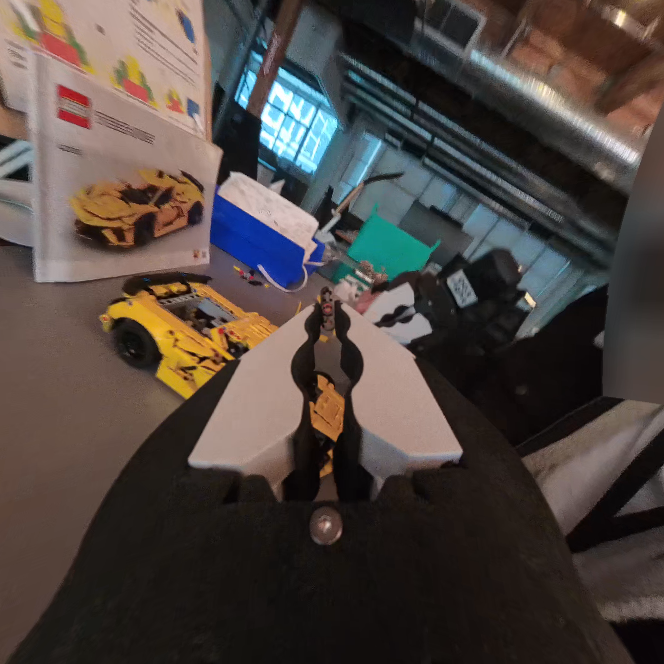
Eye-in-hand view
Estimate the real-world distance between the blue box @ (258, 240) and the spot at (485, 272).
45.7 centimeters.
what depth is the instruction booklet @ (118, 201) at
31.8 centimeters.
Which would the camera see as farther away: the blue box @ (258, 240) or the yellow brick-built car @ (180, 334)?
The blue box.
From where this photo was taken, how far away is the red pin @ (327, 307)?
13.8 centimeters.
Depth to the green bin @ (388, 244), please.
147.6 centimeters.
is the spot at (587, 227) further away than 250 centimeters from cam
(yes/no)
Yes.
